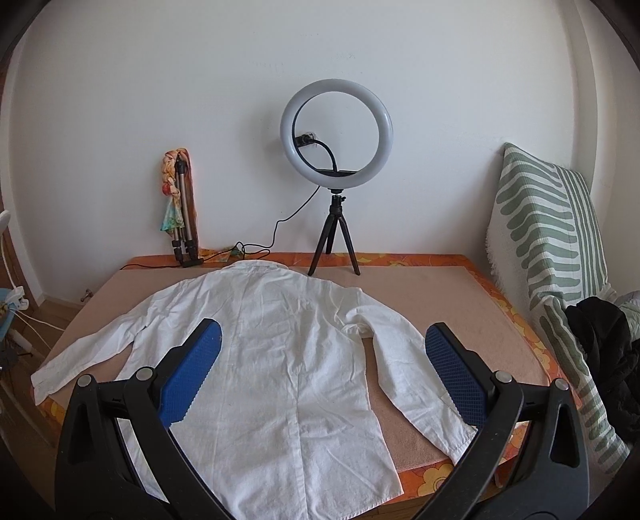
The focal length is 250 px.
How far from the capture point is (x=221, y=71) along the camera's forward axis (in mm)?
483

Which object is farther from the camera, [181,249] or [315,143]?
[181,249]

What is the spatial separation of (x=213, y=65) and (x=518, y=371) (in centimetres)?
100.4

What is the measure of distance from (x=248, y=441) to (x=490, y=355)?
449mm

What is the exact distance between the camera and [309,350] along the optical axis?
15.44 inches

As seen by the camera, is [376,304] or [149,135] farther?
[149,135]

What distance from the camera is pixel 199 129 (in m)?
0.55

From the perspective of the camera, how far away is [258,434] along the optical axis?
25.4cm

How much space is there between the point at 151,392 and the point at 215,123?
0.67 meters

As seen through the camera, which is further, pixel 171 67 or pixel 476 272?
pixel 476 272

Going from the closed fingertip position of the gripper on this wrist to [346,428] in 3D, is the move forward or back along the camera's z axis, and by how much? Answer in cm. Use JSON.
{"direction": "forward", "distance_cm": 13.6}

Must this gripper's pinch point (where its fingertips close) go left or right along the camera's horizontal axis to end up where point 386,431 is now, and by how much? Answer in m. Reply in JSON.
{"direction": "right", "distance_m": 0.088}

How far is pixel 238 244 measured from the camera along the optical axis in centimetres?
72.2

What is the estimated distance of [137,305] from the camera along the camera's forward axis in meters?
0.46

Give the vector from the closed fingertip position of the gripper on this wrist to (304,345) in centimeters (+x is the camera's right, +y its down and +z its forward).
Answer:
(-3.1, 12.4, 27.3)

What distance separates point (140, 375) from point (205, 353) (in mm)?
33

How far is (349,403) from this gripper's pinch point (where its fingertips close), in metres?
0.26

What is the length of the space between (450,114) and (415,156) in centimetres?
17.7

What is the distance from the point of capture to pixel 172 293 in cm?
51.7

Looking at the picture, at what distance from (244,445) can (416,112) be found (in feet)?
2.61

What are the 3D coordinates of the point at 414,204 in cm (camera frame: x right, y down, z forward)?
(27.3, -14.2, 68.3)

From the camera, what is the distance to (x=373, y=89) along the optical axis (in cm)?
53.0

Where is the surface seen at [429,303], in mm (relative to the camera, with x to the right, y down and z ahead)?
(253, 120, 533)

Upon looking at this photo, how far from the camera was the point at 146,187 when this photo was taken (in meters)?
0.61

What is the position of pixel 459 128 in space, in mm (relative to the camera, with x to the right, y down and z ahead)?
(403, -363, 572)
